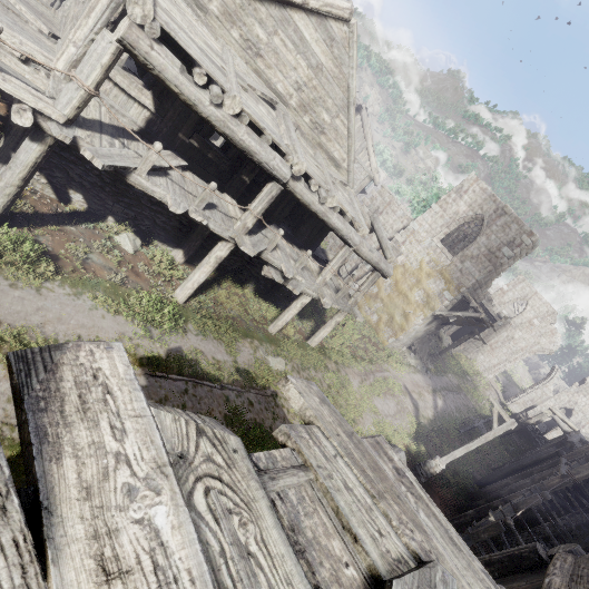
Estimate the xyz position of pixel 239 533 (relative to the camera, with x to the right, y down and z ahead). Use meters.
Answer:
(-0.24, 1.07, 1.54)

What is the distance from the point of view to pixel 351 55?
35.7 ft

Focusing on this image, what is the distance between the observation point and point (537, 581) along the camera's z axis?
17.0 feet

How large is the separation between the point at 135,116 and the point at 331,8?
587cm

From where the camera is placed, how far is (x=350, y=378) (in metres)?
16.5

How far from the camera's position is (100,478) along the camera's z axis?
1.37 m

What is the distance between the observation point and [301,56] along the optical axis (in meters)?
10.6

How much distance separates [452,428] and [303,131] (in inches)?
786

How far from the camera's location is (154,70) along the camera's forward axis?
7554 mm

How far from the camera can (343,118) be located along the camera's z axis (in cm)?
1216

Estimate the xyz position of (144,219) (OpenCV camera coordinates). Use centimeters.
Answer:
(-460, -226, 1160)

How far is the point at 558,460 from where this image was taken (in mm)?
15496

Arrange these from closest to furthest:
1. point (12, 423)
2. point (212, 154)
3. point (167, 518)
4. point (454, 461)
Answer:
1. point (167, 518)
2. point (12, 423)
3. point (212, 154)
4. point (454, 461)

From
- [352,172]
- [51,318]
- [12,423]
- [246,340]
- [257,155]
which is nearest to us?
[12,423]

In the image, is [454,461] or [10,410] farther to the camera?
[454,461]

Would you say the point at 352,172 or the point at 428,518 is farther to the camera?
the point at 352,172

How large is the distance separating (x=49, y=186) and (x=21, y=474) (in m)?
7.65

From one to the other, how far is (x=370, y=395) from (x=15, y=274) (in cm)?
1401

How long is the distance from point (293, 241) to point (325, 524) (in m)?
13.1

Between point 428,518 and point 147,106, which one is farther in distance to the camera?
point 147,106

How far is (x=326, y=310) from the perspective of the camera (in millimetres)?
21376

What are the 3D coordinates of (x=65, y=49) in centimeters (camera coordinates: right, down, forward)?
(-486, -520, 839)

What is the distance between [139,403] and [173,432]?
218mm
